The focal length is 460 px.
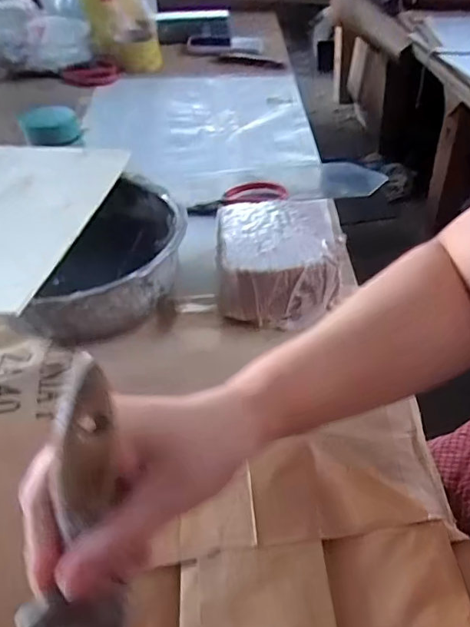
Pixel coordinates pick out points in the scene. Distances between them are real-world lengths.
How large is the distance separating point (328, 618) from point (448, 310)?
0.207 meters

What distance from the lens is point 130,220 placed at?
0.566 m

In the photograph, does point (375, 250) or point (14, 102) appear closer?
point (14, 102)

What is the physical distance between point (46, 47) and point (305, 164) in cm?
60.9

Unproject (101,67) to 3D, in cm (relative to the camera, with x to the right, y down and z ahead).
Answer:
(-24.4, -46.0, 110.9)

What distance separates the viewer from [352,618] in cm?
24.3

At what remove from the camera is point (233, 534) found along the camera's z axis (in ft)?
0.942

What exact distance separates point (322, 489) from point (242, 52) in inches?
40.91

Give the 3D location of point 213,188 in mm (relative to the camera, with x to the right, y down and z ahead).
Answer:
(-21, -164, 721)

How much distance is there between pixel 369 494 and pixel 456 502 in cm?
12.5

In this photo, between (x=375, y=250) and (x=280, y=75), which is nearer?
(x=280, y=75)

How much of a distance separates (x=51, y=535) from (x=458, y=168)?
4.962 feet

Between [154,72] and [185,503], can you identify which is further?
[154,72]

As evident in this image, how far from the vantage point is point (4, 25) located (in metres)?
1.088

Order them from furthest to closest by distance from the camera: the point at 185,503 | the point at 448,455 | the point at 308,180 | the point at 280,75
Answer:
the point at 280,75, the point at 308,180, the point at 448,455, the point at 185,503

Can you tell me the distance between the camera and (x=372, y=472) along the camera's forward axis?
32.5cm

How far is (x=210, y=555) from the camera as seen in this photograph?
0.923ft

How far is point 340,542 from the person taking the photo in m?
0.280

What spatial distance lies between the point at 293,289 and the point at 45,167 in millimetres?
307

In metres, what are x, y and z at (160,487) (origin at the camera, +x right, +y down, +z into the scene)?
(-0.032, 0.078, 0.198)

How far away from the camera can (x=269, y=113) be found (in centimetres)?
88.4

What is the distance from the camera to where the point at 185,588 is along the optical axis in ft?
0.884

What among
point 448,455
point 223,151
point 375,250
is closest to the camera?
point 448,455
